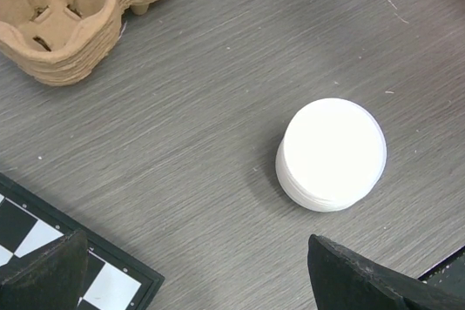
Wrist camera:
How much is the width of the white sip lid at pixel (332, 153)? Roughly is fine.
4 in.

